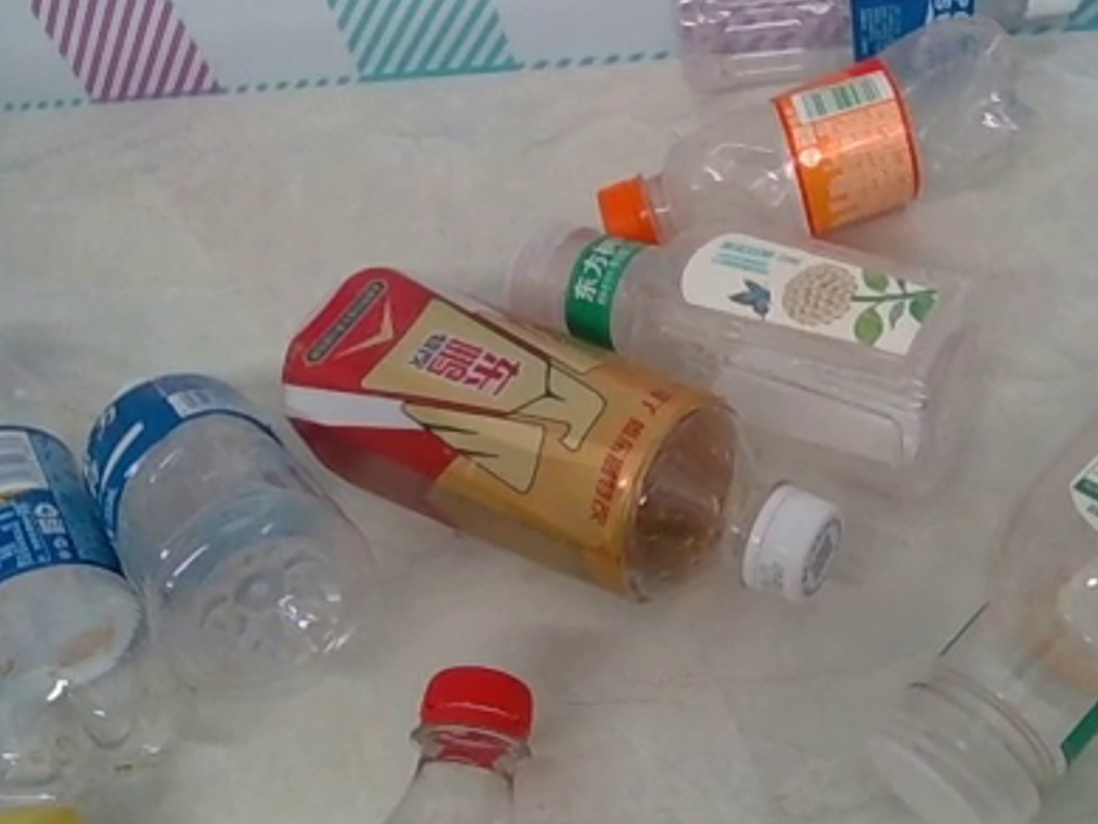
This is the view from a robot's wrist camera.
If I flick the orange-labelled bottle at x=845, y=148 sideways toward whichever left-or-right border of the image is closest, does it go right or left? Right.
After a top-bottom mirror of this image, would the orange-labelled bottle at x=845, y=148 sit in the left or right half? Right.
